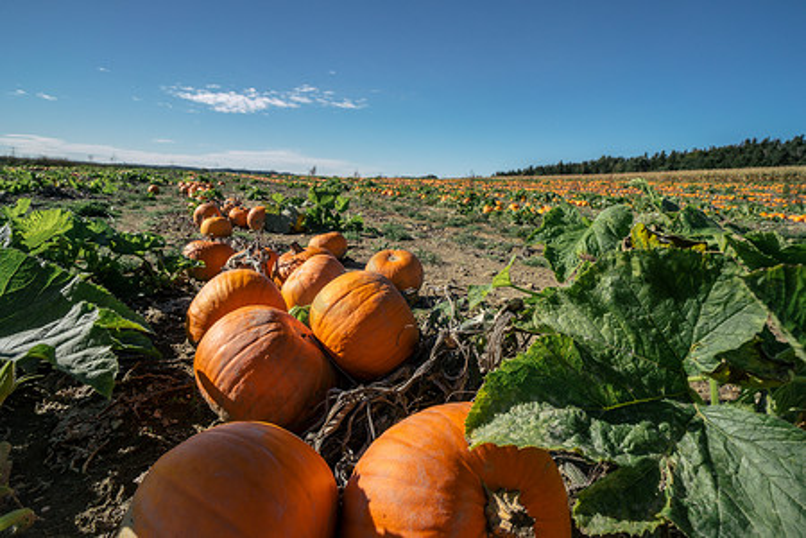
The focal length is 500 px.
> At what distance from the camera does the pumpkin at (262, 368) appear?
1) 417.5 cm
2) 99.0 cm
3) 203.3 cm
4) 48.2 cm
2
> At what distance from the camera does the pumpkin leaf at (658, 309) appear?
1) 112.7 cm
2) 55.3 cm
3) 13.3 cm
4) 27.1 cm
2
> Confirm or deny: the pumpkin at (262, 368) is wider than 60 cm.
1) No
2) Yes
1
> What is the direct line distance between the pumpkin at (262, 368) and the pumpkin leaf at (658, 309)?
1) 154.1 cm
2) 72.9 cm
2
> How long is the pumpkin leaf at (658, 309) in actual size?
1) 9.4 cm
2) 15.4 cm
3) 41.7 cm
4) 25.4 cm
4
